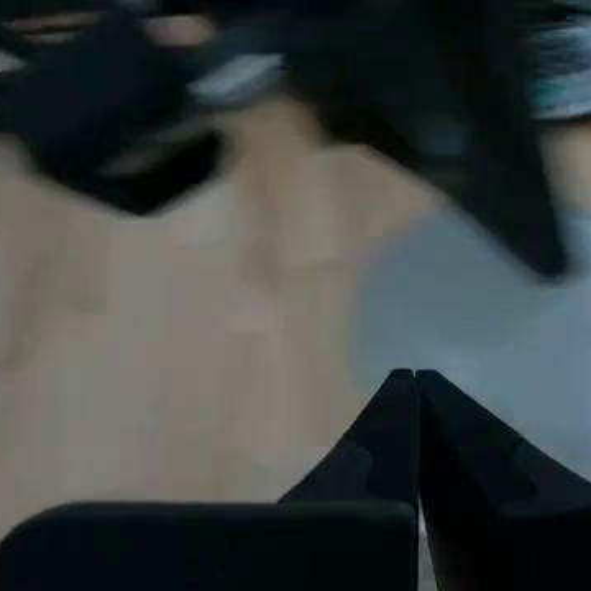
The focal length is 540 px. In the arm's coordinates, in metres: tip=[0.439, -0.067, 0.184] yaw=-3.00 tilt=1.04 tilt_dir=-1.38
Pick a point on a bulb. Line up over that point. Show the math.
Bulb: pixel (554, 347)
Where the gripper would land: (413, 581)
Offset right in the picture ≈ 0.092 m
Offset up in the picture ≈ 0.127 m
Picture right, in the arm's axes = (cos(yaw), sin(yaw)) = (cos(-3.00), sin(-3.00)) = (-0.990, -0.141)
Picture up, in the arm's axes = (-sin(yaw), cos(yaw)) = (0.141, -0.990)
Move = offset right × picture right + offset up × picture up = 0.092 × (-0.990, -0.141) + 0.127 × (0.141, -0.990) = (-0.073, -0.139) m
Target = tip + move = (0.439, -0.067) + (-0.073, -0.139) = (0.366, -0.206) m
Length of the move = √((-0.073)² + (-0.139)²) = 0.157 m
Lined up before the move (within 0.02 m)? 0.157 ≥ 0.02, so no
